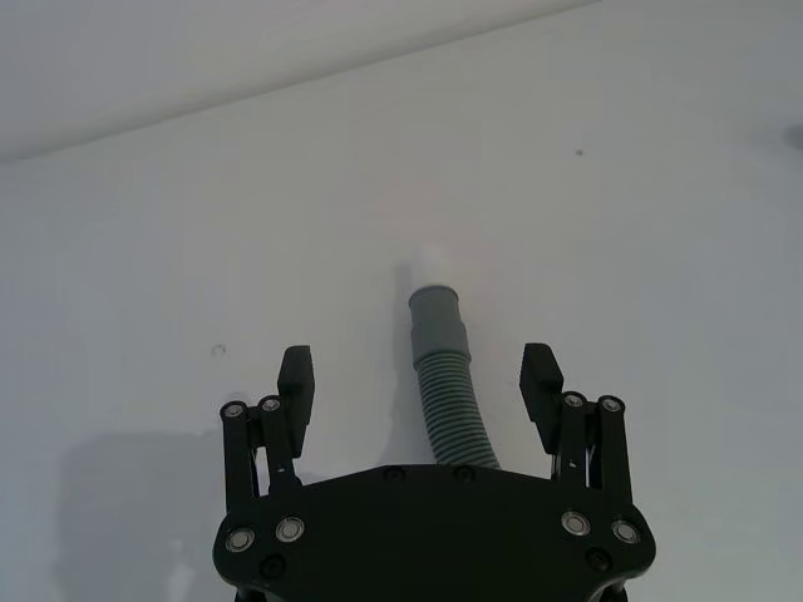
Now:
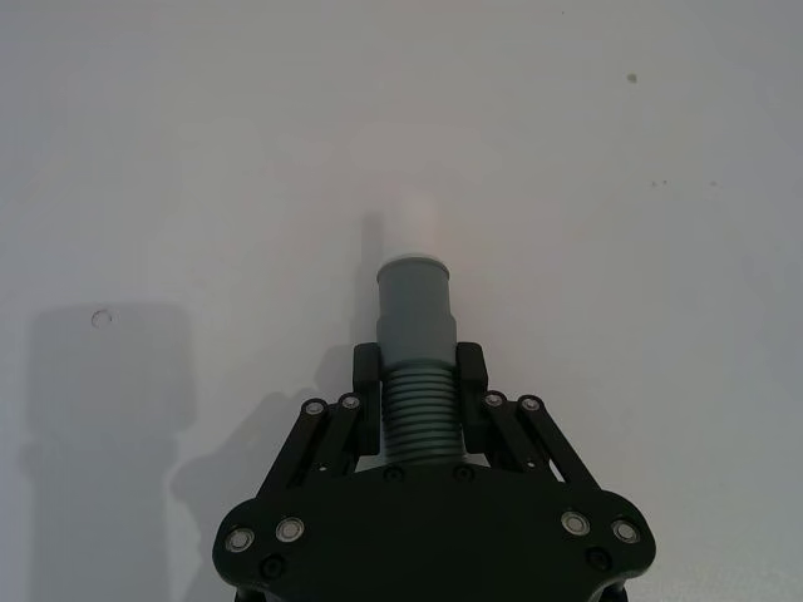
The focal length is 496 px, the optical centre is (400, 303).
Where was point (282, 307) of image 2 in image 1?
[342, 334]
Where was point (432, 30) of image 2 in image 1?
[430, 135]
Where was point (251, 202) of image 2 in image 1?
[313, 265]
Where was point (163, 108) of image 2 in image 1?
[246, 208]
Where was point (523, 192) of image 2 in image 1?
[507, 241]
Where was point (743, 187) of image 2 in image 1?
[673, 222]
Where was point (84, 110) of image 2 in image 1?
[193, 215]
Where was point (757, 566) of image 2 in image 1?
[704, 484]
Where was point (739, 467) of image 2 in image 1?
[685, 417]
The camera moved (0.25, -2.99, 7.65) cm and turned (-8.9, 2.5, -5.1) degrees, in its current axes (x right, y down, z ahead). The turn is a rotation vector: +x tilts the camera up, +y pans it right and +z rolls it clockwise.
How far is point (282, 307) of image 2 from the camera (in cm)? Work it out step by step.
Match in image 1: (342, 334)
Lens distortion: small
With the camera's turn undone = (342, 334) rotated by (8.9, -2.5, 5.1) degrees = (321, 251)
Shift in y = 251 − 307 = -56 px
Pixels from centre = 251 − 303 = -52 px
Depth = (focal length × move down − pixels from centre × move ahead) ÷ shift = (496 × (-2.99) − (-52) × 7.65) ÷ (-56) = (-1483.04 − (-397.8)) ÷ (-56) = -1085.24 ÷ (-56) = 19.4 cm
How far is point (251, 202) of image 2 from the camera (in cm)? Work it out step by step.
Match in image 1: (313, 265)
Lens distortion: small
With the camera's turn undone = (313, 265) rotated by (8.9, -2.5, 5.1) degrees = (295, 176)
Shift in x = 295 − 251 = 44 px
Pixels from centre = 295 − 400 = -105 px
Depth = (focal length × move right − pixels from centre × move ahead) ÷ shift = (496 × 0.25 − (-105) × 7.65) ÷ 44 = (124 − (-803.25)) ÷ 44 = 927.25 ÷ 44 = 21.1 cm
